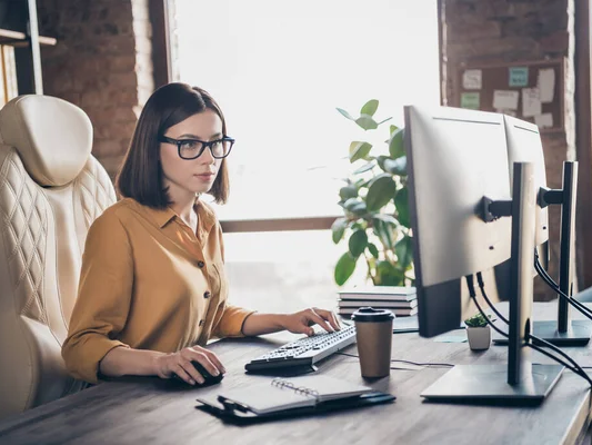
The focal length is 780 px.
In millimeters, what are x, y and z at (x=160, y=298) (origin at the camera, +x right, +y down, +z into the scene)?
(-302, 169, 1743)

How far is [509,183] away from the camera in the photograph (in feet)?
4.60

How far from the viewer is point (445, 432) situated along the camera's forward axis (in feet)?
3.59

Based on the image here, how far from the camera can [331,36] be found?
4270 mm

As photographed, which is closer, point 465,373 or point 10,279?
point 465,373

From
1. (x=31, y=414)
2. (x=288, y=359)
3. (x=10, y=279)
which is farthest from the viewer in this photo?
(x=10, y=279)

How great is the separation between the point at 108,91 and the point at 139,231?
277 centimetres

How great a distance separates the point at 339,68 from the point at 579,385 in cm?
315

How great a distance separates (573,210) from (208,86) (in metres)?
3.13

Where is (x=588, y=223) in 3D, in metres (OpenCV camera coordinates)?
(1.40, 0.00, 3.77)

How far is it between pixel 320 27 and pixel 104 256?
289 centimetres

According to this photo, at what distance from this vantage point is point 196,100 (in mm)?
1840

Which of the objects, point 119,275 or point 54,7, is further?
point 54,7

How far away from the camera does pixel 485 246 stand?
1.29 meters

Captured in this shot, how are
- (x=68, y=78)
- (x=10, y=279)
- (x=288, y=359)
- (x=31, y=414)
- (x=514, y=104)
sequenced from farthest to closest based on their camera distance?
(x=68, y=78)
(x=514, y=104)
(x=10, y=279)
(x=288, y=359)
(x=31, y=414)

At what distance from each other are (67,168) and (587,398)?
1399mm

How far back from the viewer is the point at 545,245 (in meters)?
1.78

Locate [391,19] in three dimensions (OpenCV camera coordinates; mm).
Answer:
(504, -1069, 4129)

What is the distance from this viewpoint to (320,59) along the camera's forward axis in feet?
14.1

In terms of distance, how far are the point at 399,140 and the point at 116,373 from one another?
209cm

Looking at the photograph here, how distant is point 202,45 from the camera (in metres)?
4.52

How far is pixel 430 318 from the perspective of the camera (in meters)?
1.16

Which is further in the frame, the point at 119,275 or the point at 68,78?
the point at 68,78
